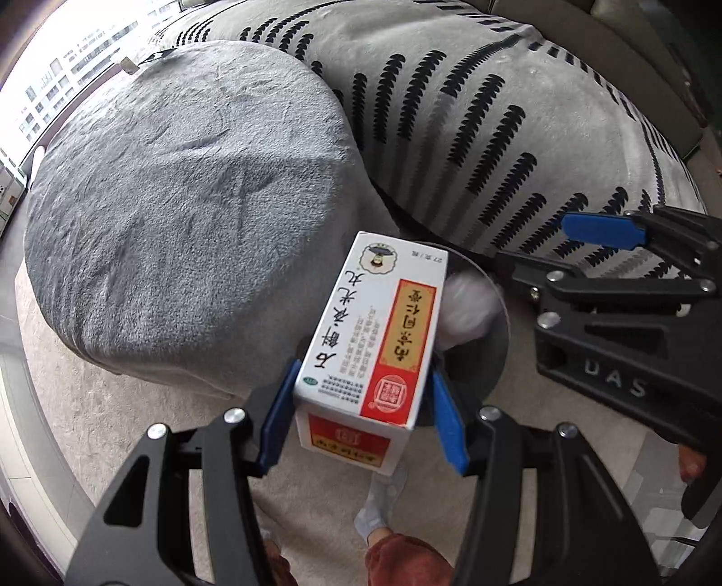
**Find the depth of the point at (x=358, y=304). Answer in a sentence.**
The point at (x=358, y=304) appears at a camera distance of 11.8 cm.

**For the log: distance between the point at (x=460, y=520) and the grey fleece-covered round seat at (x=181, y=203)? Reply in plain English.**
Straight-line distance, the point at (x=460, y=520) to the grey fleece-covered round seat at (x=181, y=203): 74.6 cm.

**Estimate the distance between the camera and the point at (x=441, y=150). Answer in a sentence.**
The range from the camera to the point at (x=441, y=150) is 38.2 cm.

